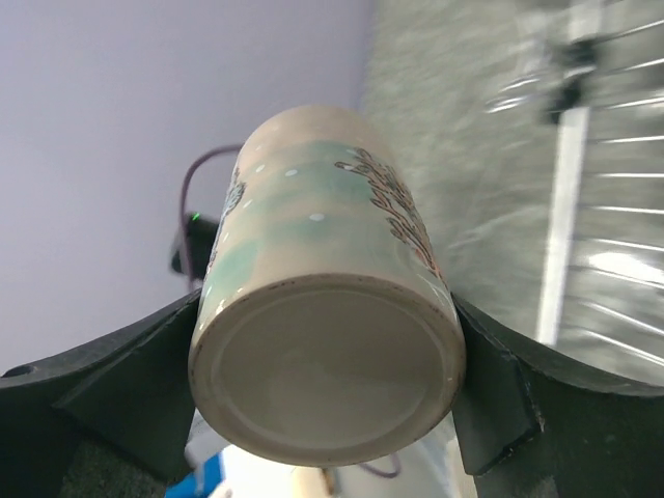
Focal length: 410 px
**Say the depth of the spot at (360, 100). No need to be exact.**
It's 77 centimetres away.

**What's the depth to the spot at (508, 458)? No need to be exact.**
Approximately 8 centimetres.

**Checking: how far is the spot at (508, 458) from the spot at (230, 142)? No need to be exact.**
Approximately 72 centimetres.

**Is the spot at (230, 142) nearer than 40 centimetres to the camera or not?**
nope

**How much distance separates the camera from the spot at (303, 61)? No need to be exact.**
I'd estimate 72 centimetres.

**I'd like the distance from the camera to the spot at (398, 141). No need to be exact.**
The depth is 64 centimetres.

